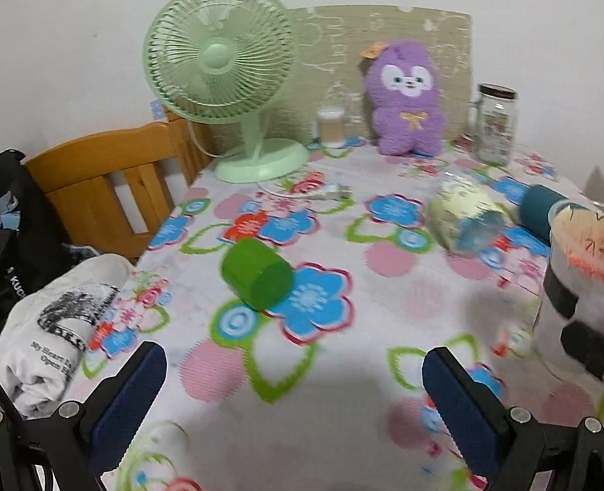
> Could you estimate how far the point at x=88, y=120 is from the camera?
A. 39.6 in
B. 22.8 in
B
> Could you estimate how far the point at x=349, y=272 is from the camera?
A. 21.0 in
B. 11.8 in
B
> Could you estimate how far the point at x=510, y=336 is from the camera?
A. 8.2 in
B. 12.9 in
A
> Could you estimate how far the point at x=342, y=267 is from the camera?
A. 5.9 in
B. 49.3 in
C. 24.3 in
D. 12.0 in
D
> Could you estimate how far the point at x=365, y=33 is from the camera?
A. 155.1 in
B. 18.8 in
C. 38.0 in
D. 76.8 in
B
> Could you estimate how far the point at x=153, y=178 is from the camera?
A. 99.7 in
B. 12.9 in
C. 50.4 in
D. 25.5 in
D
